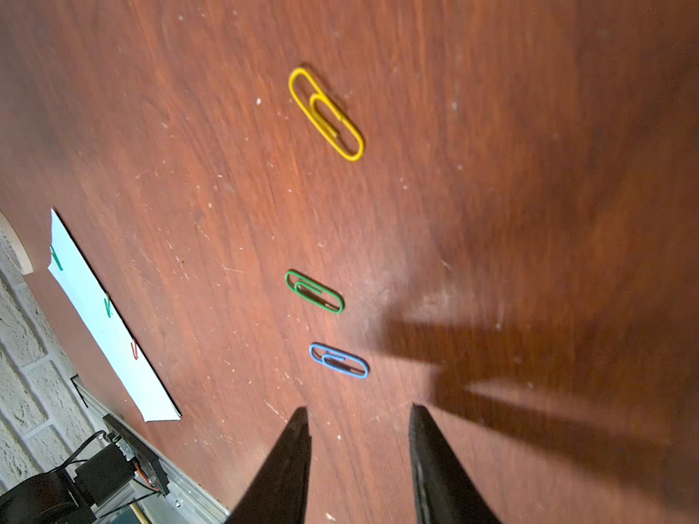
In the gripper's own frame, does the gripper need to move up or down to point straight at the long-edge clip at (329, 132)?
up
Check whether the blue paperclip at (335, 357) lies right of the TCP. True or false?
false
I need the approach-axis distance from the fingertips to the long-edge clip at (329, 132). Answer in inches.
1.0 in
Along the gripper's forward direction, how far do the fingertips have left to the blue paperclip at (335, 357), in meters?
0.025 m
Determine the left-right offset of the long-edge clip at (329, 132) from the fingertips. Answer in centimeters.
left 1.0 cm
